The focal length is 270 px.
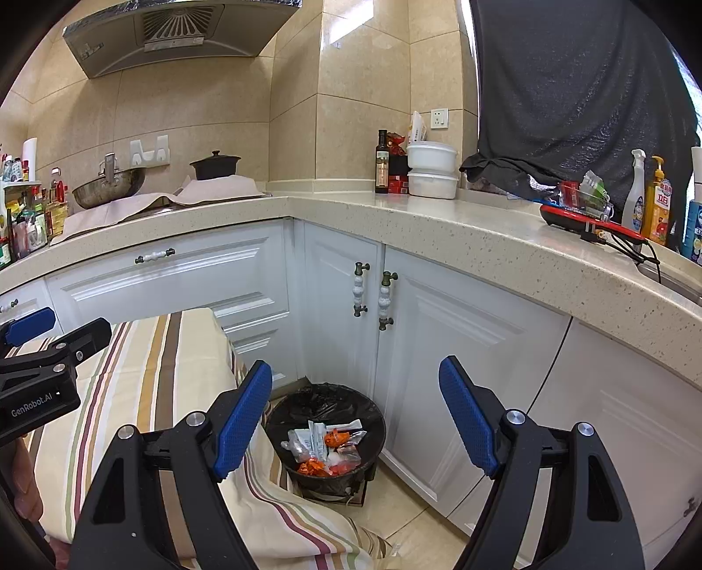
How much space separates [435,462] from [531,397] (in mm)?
316

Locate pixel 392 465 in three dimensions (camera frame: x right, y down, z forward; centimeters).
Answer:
(10.6, 48.0, 63.9)

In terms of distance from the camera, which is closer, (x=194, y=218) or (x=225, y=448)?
(x=225, y=448)

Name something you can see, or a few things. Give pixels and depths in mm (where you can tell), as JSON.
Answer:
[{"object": "black-lined bin", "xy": [281, 421], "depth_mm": 571}, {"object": "white cabinet doors", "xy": [342, 307], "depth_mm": 658}, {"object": "wok", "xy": [110, 186]}, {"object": "speckled worktop", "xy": [439, 219], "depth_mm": 338}, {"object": "oil bottle", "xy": [383, 164], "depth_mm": 844}, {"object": "dark lidded pot", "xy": [215, 164], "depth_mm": 768}]

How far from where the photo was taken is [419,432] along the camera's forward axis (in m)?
0.52

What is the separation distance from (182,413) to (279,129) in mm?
1143

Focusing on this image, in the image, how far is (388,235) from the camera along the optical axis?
0.43 metres

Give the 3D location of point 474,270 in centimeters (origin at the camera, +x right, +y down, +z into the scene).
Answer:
(14.9, -3.0, 31.2)

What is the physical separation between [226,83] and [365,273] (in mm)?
1182

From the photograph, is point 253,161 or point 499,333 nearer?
point 499,333

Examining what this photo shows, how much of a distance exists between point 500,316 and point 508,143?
784 mm

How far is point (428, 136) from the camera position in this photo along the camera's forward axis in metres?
0.92

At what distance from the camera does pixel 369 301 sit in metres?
0.56

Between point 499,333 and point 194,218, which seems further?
point 194,218

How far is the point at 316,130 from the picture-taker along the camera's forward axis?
2.508ft

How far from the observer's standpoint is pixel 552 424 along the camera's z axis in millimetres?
268

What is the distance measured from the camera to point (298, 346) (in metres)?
0.95

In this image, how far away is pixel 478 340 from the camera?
0.36m
